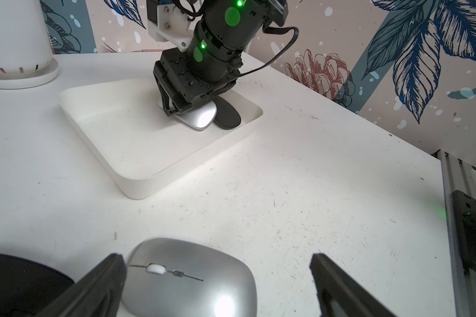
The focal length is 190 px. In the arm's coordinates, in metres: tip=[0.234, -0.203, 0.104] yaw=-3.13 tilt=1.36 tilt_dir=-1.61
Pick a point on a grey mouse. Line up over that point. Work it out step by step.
Grey mouse: at (188, 285)
Going straight down, the gripper lands at: (196, 308)
Offset right in the picture ≈ -0.008 m
Offset up in the picture ≈ 0.013 m
Picture right, in the arm's axes = (cos(yaw), sin(yaw)) = (cos(-3.13), sin(-3.13)) = (-1.000, -0.012)
Picture up, in the arm's axes = (-sin(yaw), cos(yaw)) = (0.012, -1.000)
Move = offset right · picture right + offset up · picture up = -0.008 · (-1.000, -0.012) + 0.013 · (0.012, -1.000) = (0.008, -0.013) m
Goal = tip + move = (0.234, -0.203) + (0.008, -0.013) = (0.242, -0.216) m
Length of the move = √(0.008² + (-0.013)²) = 0.015 m
Lined up already (within 0.02 m)? 0.015 < 0.02, so yes
